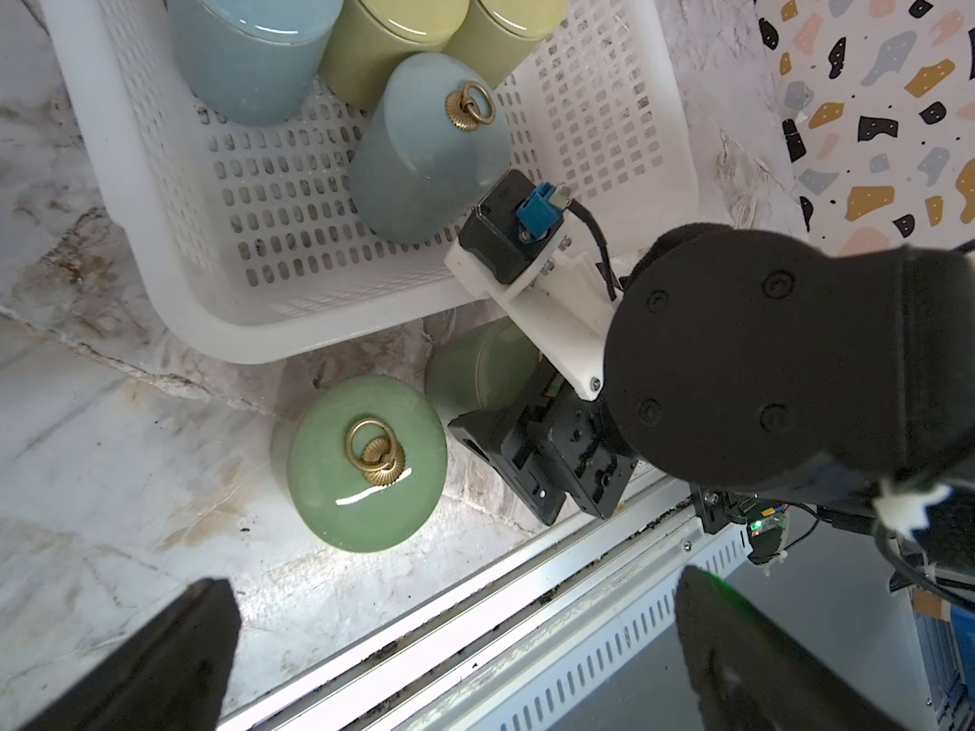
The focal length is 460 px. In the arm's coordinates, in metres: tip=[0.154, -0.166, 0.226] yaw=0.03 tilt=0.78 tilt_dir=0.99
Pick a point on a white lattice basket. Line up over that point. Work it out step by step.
White lattice basket: at (270, 277)
Spot straight below the gripper: (318, 498)
Offset right in the image ≈ -0.014 m
Offset up in the image ≈ 0.112 m
Image right, in the arm's axes = (cos(yaw), sin(yaw)) = (cos(0.03), sin(0.03)) = (1.000, 0.030)
Image up, in the arm's axes = (-sin(yaw), cos(yaw)) = (-0.030, 1.000)
Move = offset right × image right + offset up × image up = -0.014 × (1.000, 0.030) + 0.112 × (-0.030, 1.000) = (-0.017, 0.112) m
New position = tip + move = (0.154, -0.166) + (-0.017, 0.112) = (0.137, -0.054) m
Distance to move = √((-0.017)² + 0.112²) = 0.113 m
Lined up to begin with (within 0.02 m)? 0.113 ≥ 0.02, so no
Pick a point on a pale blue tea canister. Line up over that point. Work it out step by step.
Pale blue tea canister: at (430, 160)
Spot straight below the gripper: (318, 498)
Offset right in the image ≈ 0.051 m
Offset up in the image ≈ 0.159 m
Image right, in the arm's axes = (cos(yaw), sin(yaw)) = (cos(0.03), sin(0.03)) = (1.000, 0.030)
Image up, in the arm's axes = (-sin(yaw), cos(yaw)) = (-0.030, 1.000)
Move = offset right × image right + offset up × image up = 0.051 × (1.000, 0.030) + 0.159 × (-0.030, 1.000) = (0.046, 0.161) m
New position = tip + move = (0.154, -0.166) + (0.046, 0.161) = (0.200, -0.005) m
Distance to move = √(0.046² + 0.161²) = 0.167 m
Lined up to begin with (within 0.02 m)? 0.167 ≥ 0.02, so no
